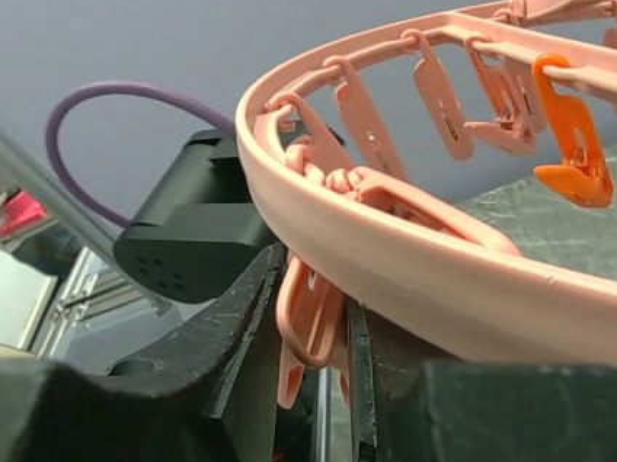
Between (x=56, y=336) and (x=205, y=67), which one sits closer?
(x=205, y=67)

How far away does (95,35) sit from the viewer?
647 millimetres

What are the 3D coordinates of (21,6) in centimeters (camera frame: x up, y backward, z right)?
(24.9, -62.8, -31.9)

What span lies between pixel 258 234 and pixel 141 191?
56.8 centimetres

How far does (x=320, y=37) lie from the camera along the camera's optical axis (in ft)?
2.073

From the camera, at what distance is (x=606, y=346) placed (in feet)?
0.244

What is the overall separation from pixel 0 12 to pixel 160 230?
48.9 centimetres

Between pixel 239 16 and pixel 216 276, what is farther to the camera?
pixel 239 16

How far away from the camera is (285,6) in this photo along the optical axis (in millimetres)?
610

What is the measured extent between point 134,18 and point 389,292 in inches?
24.52

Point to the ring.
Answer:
(515,279)

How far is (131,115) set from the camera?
2.358ft

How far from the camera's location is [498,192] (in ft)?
2.368

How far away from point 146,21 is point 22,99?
0.663 feet

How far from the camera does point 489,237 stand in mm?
96

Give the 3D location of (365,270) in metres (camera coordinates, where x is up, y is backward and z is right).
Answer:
(-0.007, -0.100, 0.010)

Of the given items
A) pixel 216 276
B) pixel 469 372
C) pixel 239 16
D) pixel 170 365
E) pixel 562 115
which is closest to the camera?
pixel 469 372

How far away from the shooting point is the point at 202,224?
29.5 centimetres
